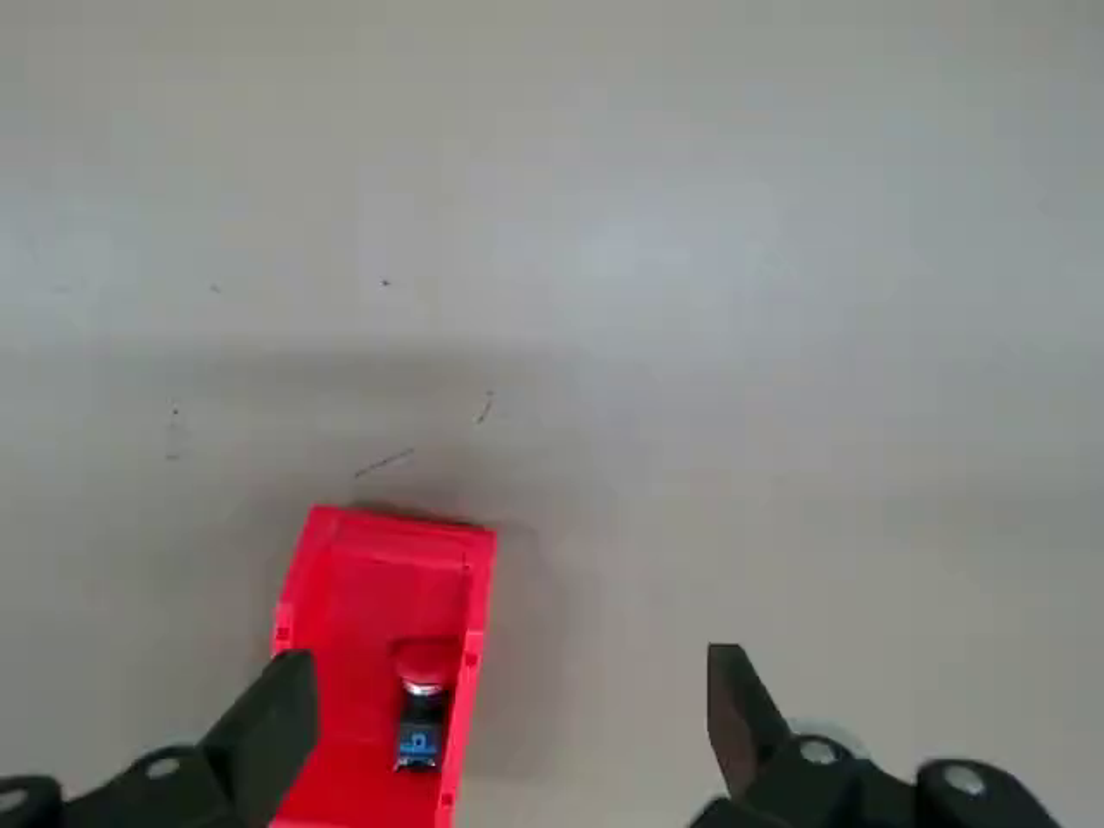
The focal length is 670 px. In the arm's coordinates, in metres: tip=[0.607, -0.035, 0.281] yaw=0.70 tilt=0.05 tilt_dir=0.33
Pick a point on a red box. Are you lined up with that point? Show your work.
Red box: at (376, 582)
Going straight down, the gripper lands at: (523, 446)
Error right in the picture ~ -0.095 m
Error up in the picture ~ -0.087 m
Picture right, in the arm's axes = (cos(yaw), sin(yaw)) = (cos(0.70), sin(0.70)) = (0.765, 0.644)
Picture up, in the arm's axes = (-sin(yaw), cos(yaw)) = (-0.644, 0.765)
Move = error right * picture right + error up * picture up = -0.095 * (0.765, 0.644) + (-0.087) * (-0.644, 0.765) = (-0.017, -0.128) m
New position = tip + move = (0.607, -0.035) + (-0.017, -0.128) = (0.590, -0.163) m
Distance to move = sqrt((-0.017)**2 + (-0.128)**2) = 0.129 m
Lined up (within 0.02 m)? 0.129 >= 0.02, so no
